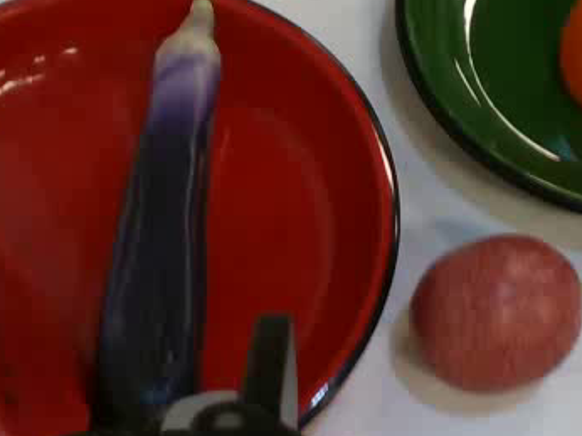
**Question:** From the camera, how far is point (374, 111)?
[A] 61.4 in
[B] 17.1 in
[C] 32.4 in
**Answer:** B

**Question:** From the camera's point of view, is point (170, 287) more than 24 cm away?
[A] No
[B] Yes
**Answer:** B

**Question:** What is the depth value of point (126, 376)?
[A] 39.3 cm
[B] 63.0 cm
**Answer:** A

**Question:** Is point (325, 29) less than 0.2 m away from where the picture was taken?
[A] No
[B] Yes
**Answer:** A

